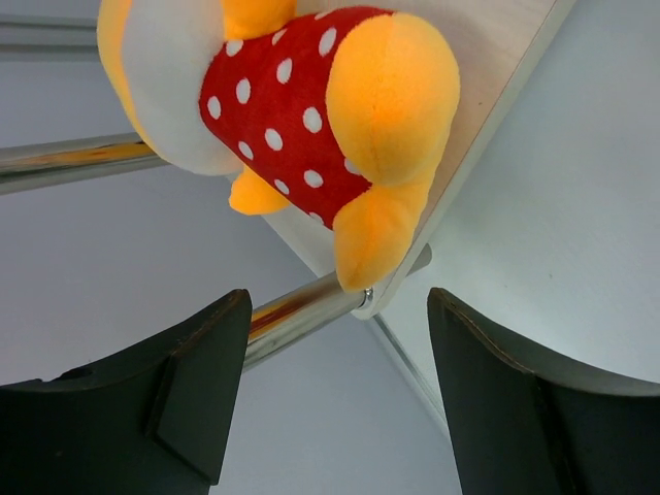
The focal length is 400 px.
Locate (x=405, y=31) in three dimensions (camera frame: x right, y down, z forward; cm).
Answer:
(2.0, -6.1, 11.3)

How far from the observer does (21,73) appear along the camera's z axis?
384 millimetres

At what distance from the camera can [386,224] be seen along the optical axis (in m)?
0.14

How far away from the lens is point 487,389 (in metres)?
0.09

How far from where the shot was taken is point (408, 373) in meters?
0.36

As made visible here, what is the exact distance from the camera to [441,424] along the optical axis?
1.172 feet

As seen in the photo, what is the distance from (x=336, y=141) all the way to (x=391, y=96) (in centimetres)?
2.5

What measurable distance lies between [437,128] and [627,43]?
11.8 cm

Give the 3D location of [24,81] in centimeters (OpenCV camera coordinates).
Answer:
(-29.7, -15.9, 38.1)

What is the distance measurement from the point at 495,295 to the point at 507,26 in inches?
6.17

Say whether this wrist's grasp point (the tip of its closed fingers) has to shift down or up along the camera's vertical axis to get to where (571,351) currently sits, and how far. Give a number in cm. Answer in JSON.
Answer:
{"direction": "down", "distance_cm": 3.8}

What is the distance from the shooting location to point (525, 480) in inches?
2.89

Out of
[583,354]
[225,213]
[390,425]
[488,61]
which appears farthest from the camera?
[225,213]

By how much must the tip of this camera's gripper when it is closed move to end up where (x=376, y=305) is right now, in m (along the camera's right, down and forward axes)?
(0.023, 0.014, 0.086)

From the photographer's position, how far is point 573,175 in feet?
0.64

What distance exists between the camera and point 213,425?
109 millimetres

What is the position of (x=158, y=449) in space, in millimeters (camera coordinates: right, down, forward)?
(-34, 39, 77)

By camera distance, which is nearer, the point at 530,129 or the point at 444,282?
the point at 530,129

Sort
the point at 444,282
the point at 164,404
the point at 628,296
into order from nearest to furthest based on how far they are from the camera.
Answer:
the point at 164,404
the point at 628,296
the point at 444,282

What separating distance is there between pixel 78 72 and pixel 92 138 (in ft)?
0.78

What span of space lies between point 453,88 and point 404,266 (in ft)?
0.37

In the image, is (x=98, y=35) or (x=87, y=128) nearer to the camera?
(x=98, y=35)

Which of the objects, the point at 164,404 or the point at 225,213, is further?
the point at 225,213

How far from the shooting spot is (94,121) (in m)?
0.39

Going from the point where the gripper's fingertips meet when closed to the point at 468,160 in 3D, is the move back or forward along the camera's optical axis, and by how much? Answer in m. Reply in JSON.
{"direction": "forward", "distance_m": 0.020}

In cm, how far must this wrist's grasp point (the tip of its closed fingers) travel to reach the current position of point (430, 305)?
3.4

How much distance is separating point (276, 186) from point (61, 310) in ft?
0.76
